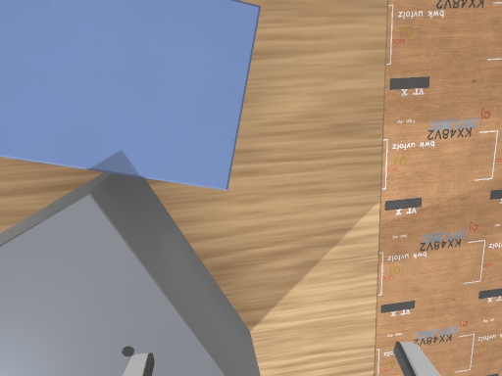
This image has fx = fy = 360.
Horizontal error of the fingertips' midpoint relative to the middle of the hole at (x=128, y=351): 52mm
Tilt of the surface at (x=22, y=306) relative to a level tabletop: 0 degrees
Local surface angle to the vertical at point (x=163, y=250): 0 degrees
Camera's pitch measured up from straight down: 16 degrees
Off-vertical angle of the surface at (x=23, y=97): 90 degrees
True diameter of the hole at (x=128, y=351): 4mm
